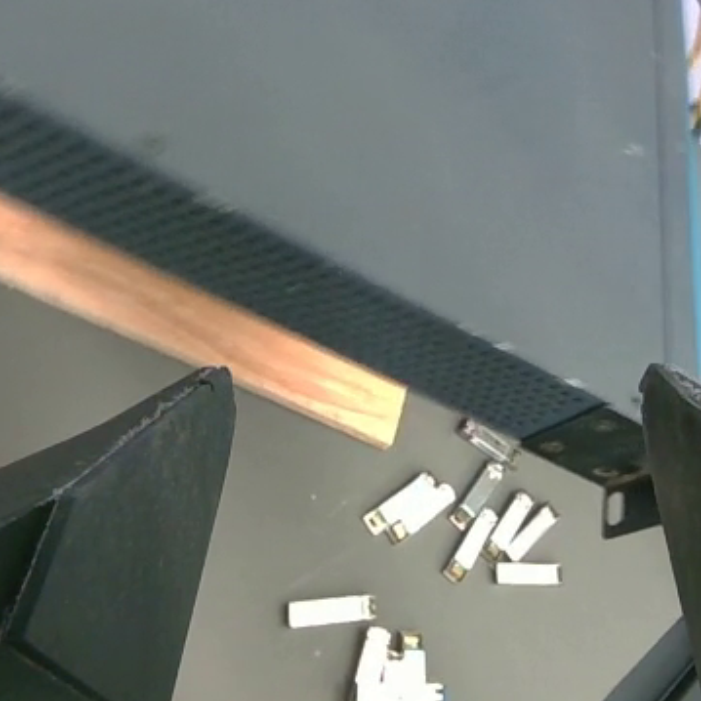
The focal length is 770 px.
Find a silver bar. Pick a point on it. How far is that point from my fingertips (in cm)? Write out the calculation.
Where the fingertips would meet: at (434, 384), depth ≈ 14.9 cm
Silver bar: at (491, 475), depth ≈ 56.3 cm
Forward = object depth − fingertip depth = 56.3 − 14.9 = 41.4 cm
Right of the fingertips ≈ 4.4 cm
Down from the fingertips ≈ 12.0 cm
Distance = √(forward² + right² + down²) = √(41.4² + 4.4² + 12.0²) = 43.3 cm
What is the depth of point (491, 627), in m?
0.518
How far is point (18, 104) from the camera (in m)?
0.165
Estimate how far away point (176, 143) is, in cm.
18.1
